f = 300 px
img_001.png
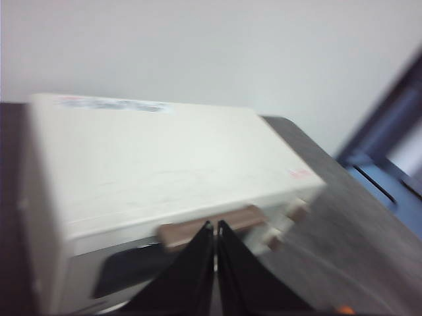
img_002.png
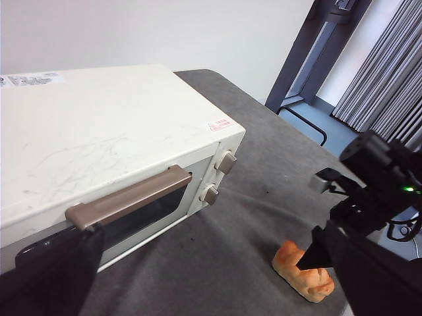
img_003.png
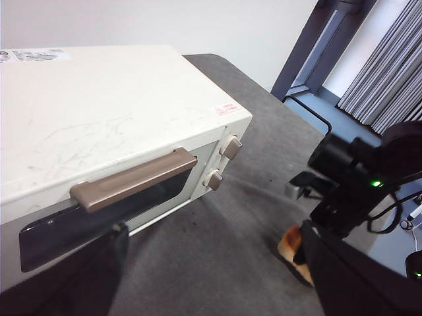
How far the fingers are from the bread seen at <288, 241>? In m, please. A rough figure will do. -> Measured at the fingertips, my distance to the bread seen at <288, 241> is 0.42 m.
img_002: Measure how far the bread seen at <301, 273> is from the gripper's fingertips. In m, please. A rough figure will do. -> The bread seen at <301, 273> sits 0.43 m from the gripper's fingertips.
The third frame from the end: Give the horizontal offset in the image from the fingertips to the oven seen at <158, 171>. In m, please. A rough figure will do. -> The arm's lateral step to align the jaws with the oven seen at <158, 171> is 0.06 m left.
